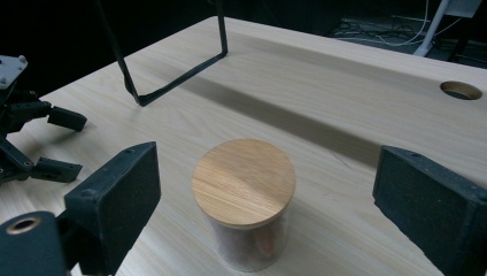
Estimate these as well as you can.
**How far should the jaws open to grab the round wooden lid? [mm] Digits only.**
64

**Report the depth value at the round wooden lid. [mm] Digits only.**
160

